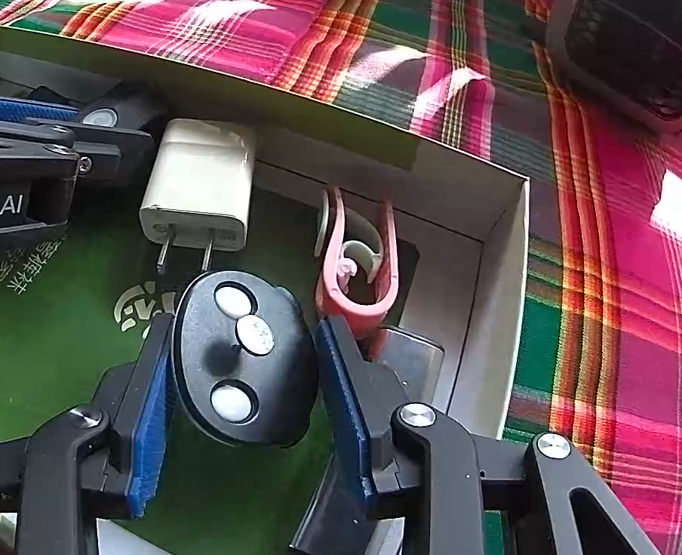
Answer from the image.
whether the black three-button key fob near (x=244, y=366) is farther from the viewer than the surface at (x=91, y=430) yes
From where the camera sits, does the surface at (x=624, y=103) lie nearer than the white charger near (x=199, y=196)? no
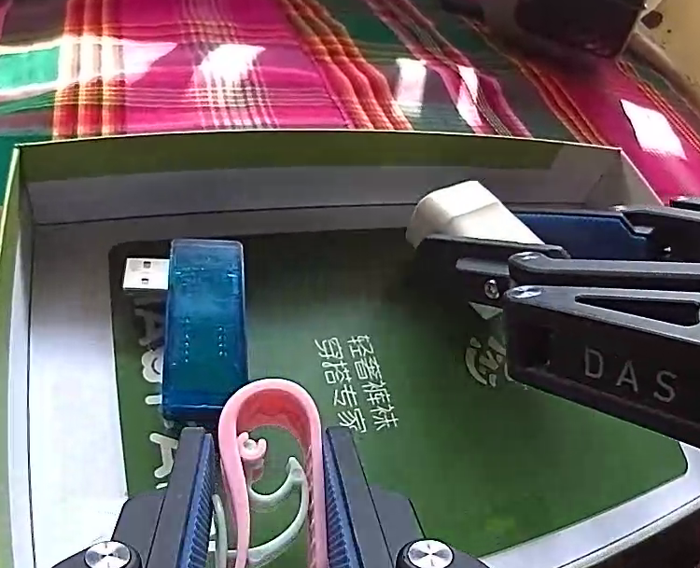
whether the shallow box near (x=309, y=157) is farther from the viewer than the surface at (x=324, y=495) yes
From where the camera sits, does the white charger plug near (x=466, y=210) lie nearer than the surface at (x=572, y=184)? yes
